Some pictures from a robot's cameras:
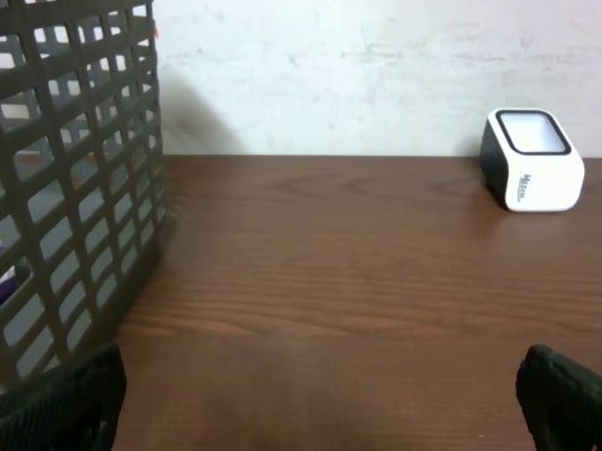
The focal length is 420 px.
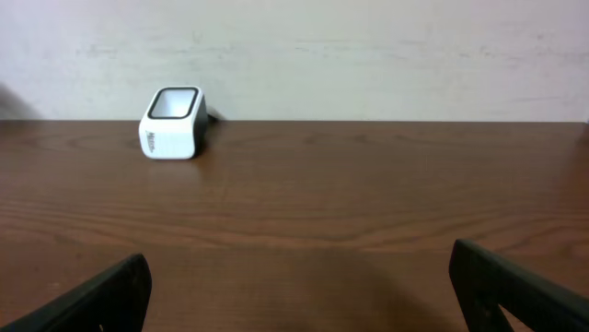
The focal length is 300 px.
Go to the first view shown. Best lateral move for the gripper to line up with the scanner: right.
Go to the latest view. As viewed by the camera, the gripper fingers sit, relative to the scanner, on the right.
